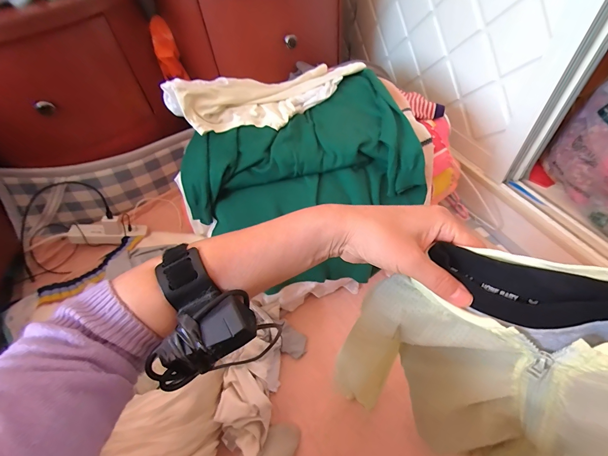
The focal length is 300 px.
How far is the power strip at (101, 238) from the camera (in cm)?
84.9
